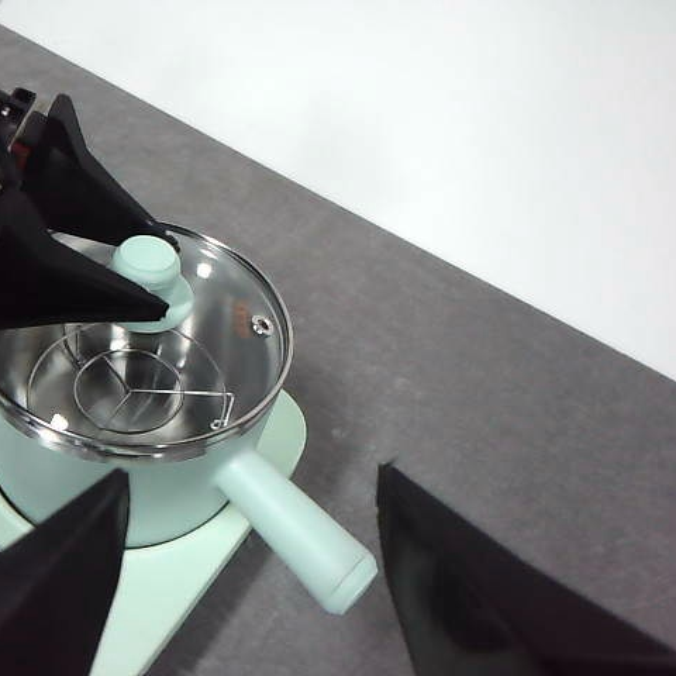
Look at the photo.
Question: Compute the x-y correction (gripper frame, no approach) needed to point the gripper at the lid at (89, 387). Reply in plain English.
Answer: You'd move 9.0 cm to the left and 8.2 cm down.

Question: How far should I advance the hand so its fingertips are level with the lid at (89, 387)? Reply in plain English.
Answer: Approx. 21.3 cm.

